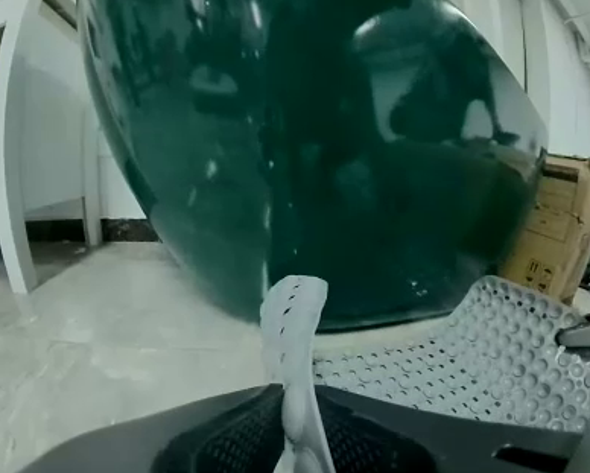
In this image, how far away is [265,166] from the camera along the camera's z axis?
0.25 m

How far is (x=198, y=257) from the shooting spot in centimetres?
33.9

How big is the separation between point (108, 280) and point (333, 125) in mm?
621

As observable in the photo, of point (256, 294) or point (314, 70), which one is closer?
point (314, 70)

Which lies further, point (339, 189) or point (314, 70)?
point (339, 189)

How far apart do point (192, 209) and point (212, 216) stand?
3.0cm

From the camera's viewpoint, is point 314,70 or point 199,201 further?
point 199,201

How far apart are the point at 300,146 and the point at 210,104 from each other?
0.338 feet

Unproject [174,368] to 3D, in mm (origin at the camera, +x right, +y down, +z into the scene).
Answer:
(-170, 182, 264)

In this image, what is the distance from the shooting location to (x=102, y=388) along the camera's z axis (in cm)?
20.3

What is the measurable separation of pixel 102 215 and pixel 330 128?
950 millimetres

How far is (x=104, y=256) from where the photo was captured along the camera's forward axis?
0.64 meters

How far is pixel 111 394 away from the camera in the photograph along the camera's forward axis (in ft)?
0.65

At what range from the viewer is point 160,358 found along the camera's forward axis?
0.917 feet

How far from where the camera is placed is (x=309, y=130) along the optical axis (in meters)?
0.23

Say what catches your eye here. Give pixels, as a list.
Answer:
- mat (292, 336)

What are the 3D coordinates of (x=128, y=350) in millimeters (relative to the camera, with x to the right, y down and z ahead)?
(-260, 171, 279)

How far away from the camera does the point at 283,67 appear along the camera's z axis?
0.20 metres
